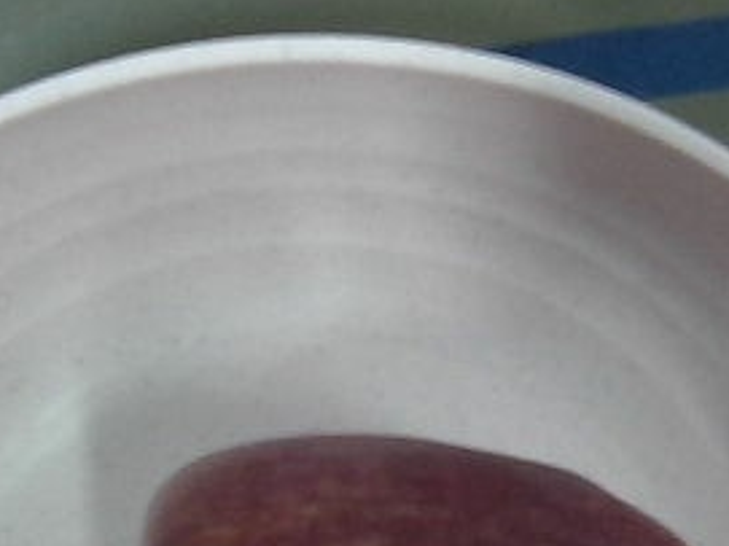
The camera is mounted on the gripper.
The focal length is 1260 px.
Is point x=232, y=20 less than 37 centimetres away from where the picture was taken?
yes
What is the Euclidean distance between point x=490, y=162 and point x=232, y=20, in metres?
approx 0.04 metres
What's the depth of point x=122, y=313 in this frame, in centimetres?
About 17 centimetres from the camera.
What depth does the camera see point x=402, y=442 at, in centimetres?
Looks like 15 centimetres.
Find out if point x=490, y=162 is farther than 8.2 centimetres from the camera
yes
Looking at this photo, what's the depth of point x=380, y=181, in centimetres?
It's roughly 16 centimetres from the lens.
